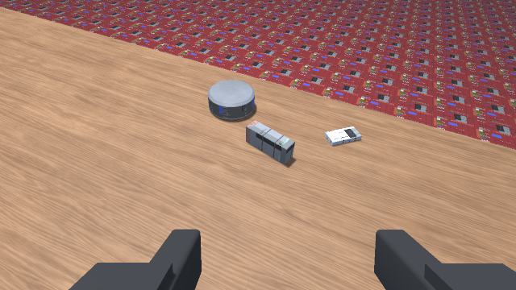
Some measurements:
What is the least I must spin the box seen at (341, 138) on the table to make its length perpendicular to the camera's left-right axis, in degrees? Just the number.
69
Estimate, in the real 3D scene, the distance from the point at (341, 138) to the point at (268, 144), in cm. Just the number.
12.8
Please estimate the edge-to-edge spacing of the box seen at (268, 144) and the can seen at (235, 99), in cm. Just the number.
4.7
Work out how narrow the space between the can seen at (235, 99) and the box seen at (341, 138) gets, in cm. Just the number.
13.7
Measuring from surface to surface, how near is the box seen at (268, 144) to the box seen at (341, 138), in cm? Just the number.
7.3
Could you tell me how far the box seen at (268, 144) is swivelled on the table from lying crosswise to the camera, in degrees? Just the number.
39
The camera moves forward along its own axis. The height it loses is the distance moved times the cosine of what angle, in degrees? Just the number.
46
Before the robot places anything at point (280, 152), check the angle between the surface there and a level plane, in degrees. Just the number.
90
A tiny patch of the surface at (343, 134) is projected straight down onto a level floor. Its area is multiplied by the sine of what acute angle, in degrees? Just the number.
89
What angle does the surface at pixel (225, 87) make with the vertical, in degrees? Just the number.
90
